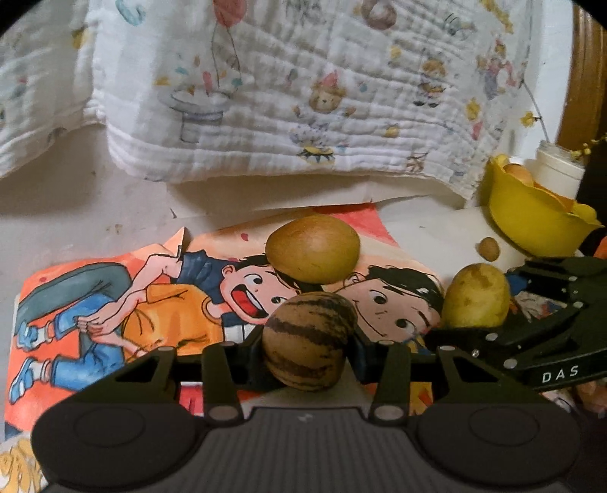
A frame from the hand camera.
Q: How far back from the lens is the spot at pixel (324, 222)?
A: 20.8 cm
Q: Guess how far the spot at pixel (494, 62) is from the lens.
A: 20.9 cm
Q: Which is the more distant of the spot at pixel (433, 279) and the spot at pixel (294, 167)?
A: the spot at pixel (433, 279)
